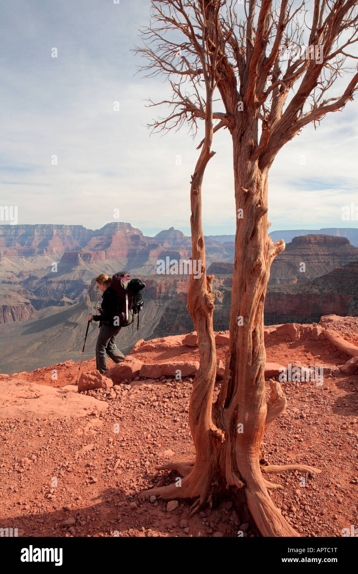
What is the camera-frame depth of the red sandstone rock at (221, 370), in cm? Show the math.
Edges: (221, 359), (220, 379)
Real span across the line of sight: about 40.5 cm
Span in the image = sqrt((221 - 220)^2 + (379 - 359)^2) = 20 px
Focal length: about 320 px
Depth = focal length * real span / span in the image = 320 * 40.5 / 20 = 648.0 cm
